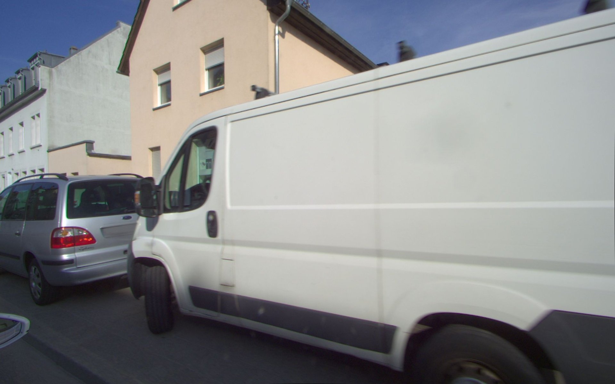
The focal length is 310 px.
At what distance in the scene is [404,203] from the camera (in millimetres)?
1813

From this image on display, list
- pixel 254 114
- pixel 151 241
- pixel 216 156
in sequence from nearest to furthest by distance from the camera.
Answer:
pixel 254 114, pixel 216 156, pixel 151 241

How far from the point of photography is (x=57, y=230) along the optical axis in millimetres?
3947

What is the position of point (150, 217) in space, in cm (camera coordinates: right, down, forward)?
(-149, 18, 298)

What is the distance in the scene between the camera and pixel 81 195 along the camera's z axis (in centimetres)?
409

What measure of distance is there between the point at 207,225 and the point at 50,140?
70.4ft

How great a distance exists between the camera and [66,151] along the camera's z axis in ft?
55.4

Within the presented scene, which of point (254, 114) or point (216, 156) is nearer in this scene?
point (254, 114)

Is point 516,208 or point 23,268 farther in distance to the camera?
point 23,268

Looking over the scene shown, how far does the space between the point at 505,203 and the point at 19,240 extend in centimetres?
573

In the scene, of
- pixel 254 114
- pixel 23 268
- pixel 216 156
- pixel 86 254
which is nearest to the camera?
pixel 254 114

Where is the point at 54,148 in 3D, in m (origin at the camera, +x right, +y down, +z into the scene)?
(-14.88, -2.77, 18.45)

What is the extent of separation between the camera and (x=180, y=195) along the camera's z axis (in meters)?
3.01

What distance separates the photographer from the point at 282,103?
90.1 inches

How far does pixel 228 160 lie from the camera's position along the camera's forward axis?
102 inches

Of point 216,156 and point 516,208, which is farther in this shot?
point 216,156

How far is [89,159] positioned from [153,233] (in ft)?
49.8

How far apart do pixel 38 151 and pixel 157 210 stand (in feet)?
74.4

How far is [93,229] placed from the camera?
4137 millimetres

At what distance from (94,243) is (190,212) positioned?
98.8 inches

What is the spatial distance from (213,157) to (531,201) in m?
2.25

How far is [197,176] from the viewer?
8.52ft

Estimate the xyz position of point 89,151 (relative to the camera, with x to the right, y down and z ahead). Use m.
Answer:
(-10.57, -2.17, 15.20)
